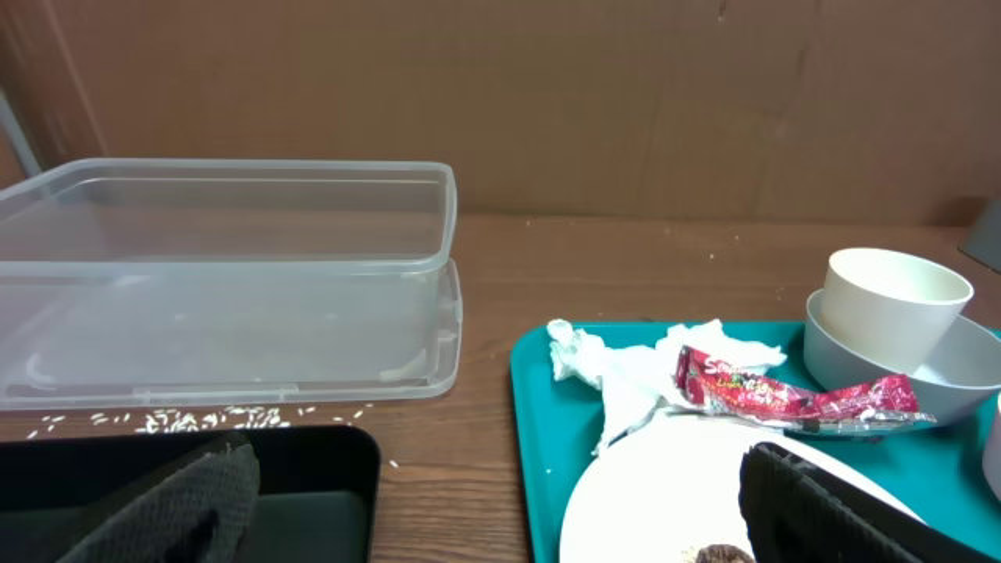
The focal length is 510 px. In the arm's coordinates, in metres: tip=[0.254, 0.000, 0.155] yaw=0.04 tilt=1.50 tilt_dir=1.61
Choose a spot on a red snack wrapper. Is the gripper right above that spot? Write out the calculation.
Red snack wrapper: pixel (870, 407)
Going straight down, the gripper lands: below the image
Error right in the image ≈ 0.218 m
Error up in the image ≈ 0.151 m
Image right, in the arm's axes = (cos(yaw), sin(yaw)) = (cos(0.04), sin(0.04)) = (0.999, 0.040)
Image up, in the arm's axes = (-sin(yaw), cos(yaw)) = (-0.040, 0.999)
Move = error right × image right + error up × image up = 0.218 × (0.999, 0.040) + 0.151 × (-0.040, 0.999) = (0.212, 0.160) m
Target = tip + move = (0.254, 0.000) + (0.212, 0.160) = (0.466, 0.160) m
Length of the move = √(0.212² + 0.160²) = 0.266 m
Lined up (within 0.02 m)? 0.266 ≥ 0.02, so no
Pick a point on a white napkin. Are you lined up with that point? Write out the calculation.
White napkin: pixel (631, 372)
Going straight down, the gripper lands: below the image
Error right in the image ≈ 0.093 m
Error up in the image ≈ 0.201 m
Image right, in the arm's axes = (cos(yaw), sin(yaw)) = (cos(0.04), sin(0.04)) = (0.999, 0.040)
Image up, in the arm's axes = (-sin(yaw), cos(yaw)) = (-0.040, 0.999)
Move = error right × image right + error up × image up = 0.093 × (0.999, 0.040) + 0.201 × (-0.040, 0.999) = (0.085, 0.205) m
Target = tip + move = (0.254, 0.000) + (0.085, 0.205) = (0.339, 0.205) m
Length of the move = √(0.085² + 0.205²) = 0.222 m
Lined up (within 0.02 m)? 0.222 ≥ 0.02, so no
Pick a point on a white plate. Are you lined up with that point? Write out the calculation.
White plate: pixel (651, 509)
Going straight down, the gripper lands: below the image
Error right in the image ≈ 0.086 m
Error up in the image ≈ 0.106 m
Image right, in the arm's axes = (cos(yaw), sin(yaw)) = (cos(0.04), sin(0.04)) = (0.999, 0.040)
Image up, in the arm's axes = (-sin(yaw), cos(yaw)) = (-0.040, 0.999)
Move = error right × image right + error up × image up = 0.086 × (0.999, 0.040) + 0.106 × (-0.040, 0.999) = (0.082, 0.109) m
Target = tip + move = (0.254, 0.000) + (0.082, 0.109) = (0.336, 0.109) m
Length of the move = √(0.082² + 0.109²) = 0.136 m
Lined up (within 0.02 m)? 0.136 ≥ 0.02, so no
